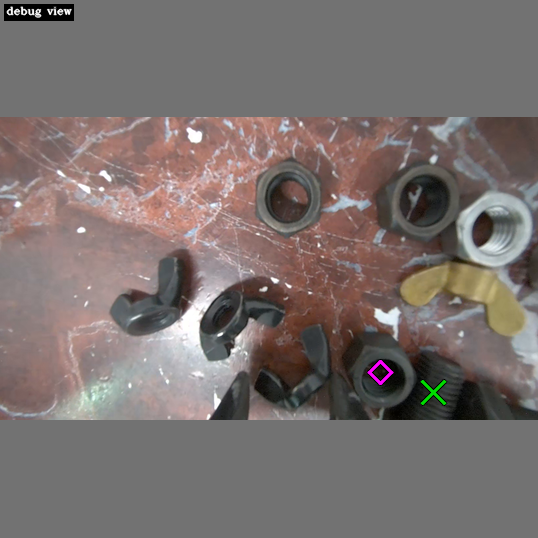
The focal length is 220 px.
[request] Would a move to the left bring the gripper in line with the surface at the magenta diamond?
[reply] nope
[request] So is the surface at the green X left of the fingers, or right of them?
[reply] right
